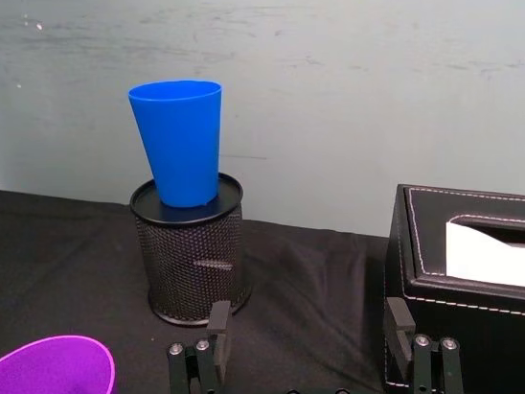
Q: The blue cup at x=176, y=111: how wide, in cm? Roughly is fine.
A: 5
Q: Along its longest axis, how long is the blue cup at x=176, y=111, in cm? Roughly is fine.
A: 10
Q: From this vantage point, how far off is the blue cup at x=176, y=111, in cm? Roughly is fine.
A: 24
